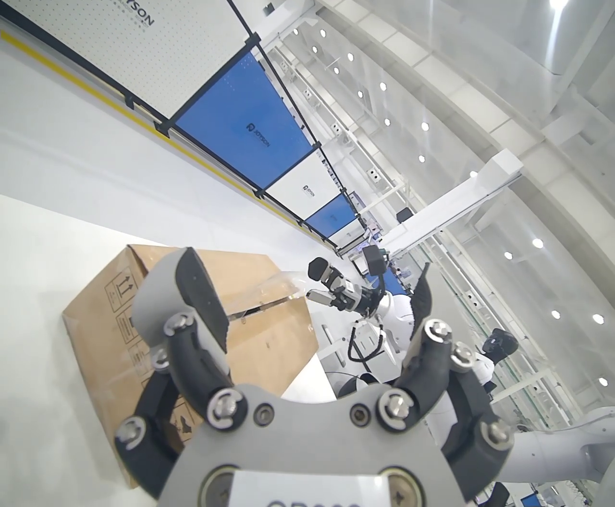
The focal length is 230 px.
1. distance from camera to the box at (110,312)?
0.26 m
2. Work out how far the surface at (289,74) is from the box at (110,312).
10.09 m
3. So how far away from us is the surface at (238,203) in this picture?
2.60 m
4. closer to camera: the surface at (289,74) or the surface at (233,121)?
The surface at (233,121)
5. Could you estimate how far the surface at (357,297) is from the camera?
0.47 m
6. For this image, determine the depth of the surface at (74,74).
1.39 m
